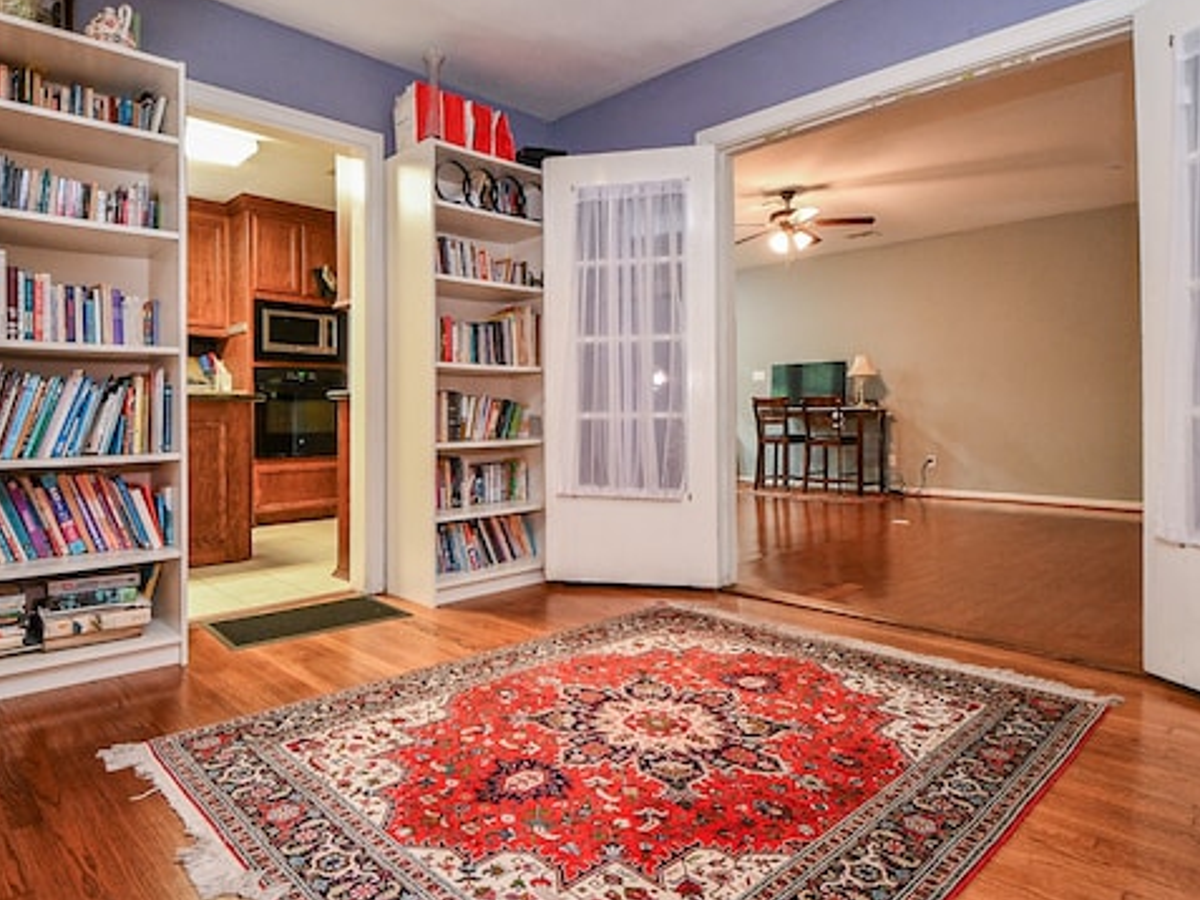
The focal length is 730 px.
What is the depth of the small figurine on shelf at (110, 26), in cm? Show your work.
Edge pixels: (83, 28), (139, 27)
Physical size ~ 19.2 cm
Size in the image = sqrt((139 - 83)**2 + (28 - 27)**2) = 56 px
Depth = focal length * physical size / size in the image = 730 * 19.2 / 56 = 250.3 cm
